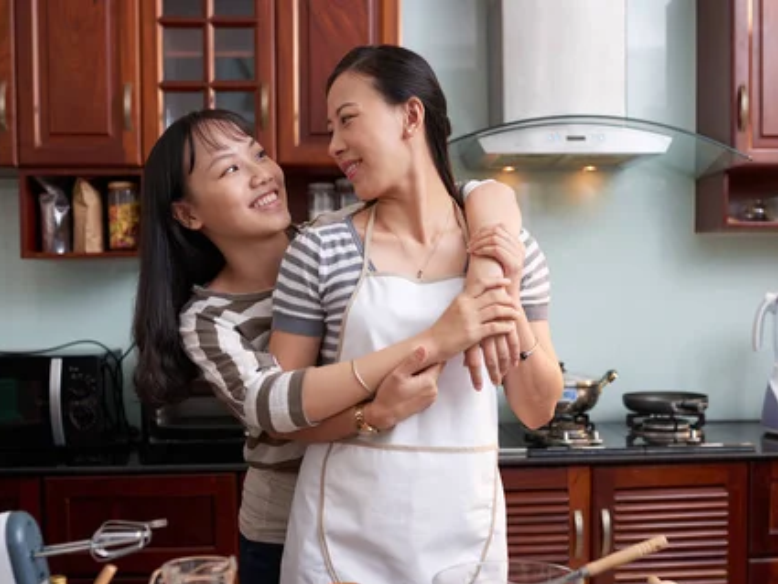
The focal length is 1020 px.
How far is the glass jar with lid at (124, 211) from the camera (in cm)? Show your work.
Edge pixels: (122, 180), (124, 250)
Physical size ≈ 20.6 cm
Size in pixels = √((124 - 122)² + (250 - 180)²) = 70 px
Depth = focal length · physical size / size in pixels = 1020 · 20.6 / 70 = 300.2 cm
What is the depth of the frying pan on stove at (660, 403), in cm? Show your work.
Edge pixels: (623, 402), (708, 403)
Physical size ≈ 25.7 cm
Size in pixels = √((708 - 623)² + (403 - 402)²) = 85 px
Depth = focal length · physical size / size in pixels = 1020 · 25.7 / 85 = 308.4 cm
